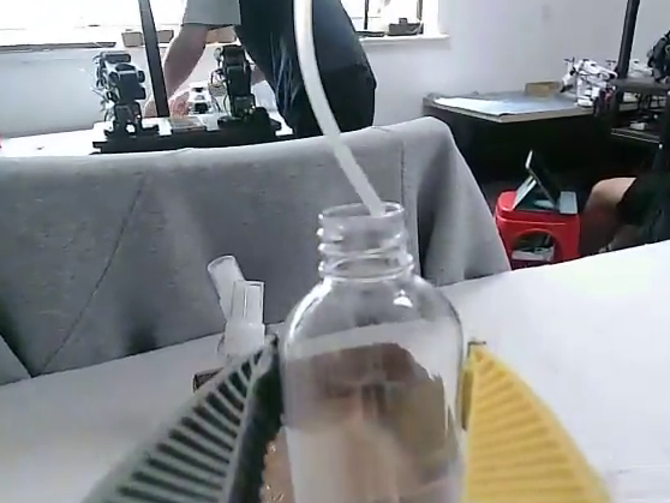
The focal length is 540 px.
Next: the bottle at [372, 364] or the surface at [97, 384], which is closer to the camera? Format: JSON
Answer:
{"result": "bottle at [372, 364]"}
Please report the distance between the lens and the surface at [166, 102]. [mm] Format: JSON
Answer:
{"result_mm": 1494}
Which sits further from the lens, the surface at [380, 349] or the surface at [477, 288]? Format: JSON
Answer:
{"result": "surface at [477, 288]"}
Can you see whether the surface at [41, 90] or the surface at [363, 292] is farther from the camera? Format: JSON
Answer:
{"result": "surface at [41, 90]"}
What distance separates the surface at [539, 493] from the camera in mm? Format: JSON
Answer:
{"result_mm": 81}
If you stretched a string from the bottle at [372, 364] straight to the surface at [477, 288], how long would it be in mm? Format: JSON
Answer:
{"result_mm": 514}
